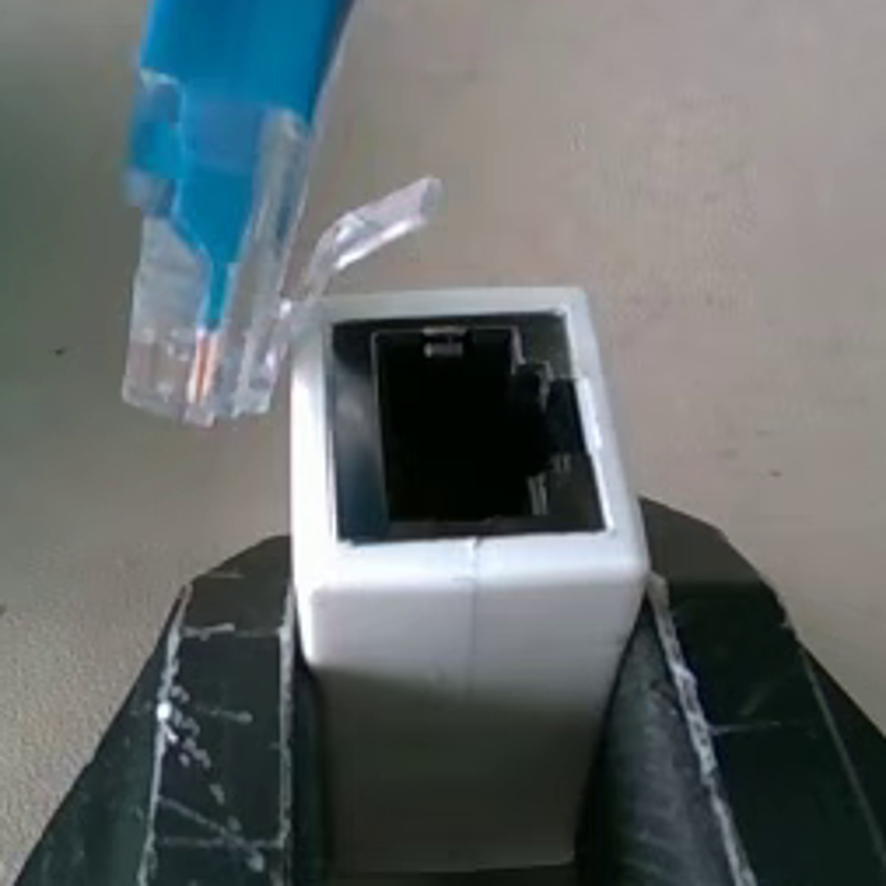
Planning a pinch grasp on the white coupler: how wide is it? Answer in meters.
0.017 m wide.

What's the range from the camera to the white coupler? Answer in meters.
Its depth is about 0.069 m.

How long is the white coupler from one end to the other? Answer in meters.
Looks like 0.035 m.

